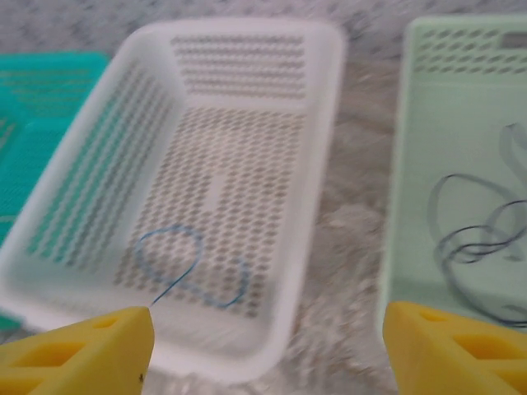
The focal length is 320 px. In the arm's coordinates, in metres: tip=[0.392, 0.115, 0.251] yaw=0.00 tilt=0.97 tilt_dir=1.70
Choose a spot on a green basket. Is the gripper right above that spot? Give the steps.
Green basket: at (464, 76)
Going straight down, the gripper lands at: (317, 359)
Gap right in the image ~ 0.203 m
Gap up in the image ~ 0.291 m
Image right, in the arm's axes = (cos(yaw), sin(yaw)) = (cos(0.00), sin(0.00)) = (1.000, 0.000)
Image up, in the arm's axes = (-sin(yaw), cos(yaw)) = (0.000, 1.000)
Move = gap right * image right + gap up * image up = 0.203 * (1.000, 0.000) + 0.291 * (0.000, 1.000) = (0.203, 0.291) m
Goal = tip + move = (0.392, 0.115) + (0.203, 0.291) = (0.595, 0.406) m
Length of the move = sqrt(0.203**2 + 0.291**2) = 0.355 m
Lined up (within 0.02 m)? 0.355 >= 0.02, so no
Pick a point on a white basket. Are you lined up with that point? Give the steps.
White basket: at (200, 133)
Going straight down, the gripper lands at: (317, 359)
Gap right in the image ~ -0.127 m
Gap up in the image ~ 0.275 m
Image right, in the arm's axes = (cos(yaw), sin(yaw)) = (cos(0.00), sin(0.00)) = (1.000, 0.000)
Image up, in the arm's axes = (-sin(yaw), cos(yaw)) = (0.000, 1.000)
Move = gap right * image right + gap up * image up = -0.127 * (1.000, 0.000) + 0.275 * (0.000, 1.000) = (-0.127, 0.275) m
Goal = tip + move = (0.392, 0.115) + (-0.127, 0.275) = (0.265, 0.390) m
Length of the move = sqrt((-0.127)**2 + 0.275**2) = 0.303 m
Lined up (within 0.02 m)? 0.303 >= 0.02, so no
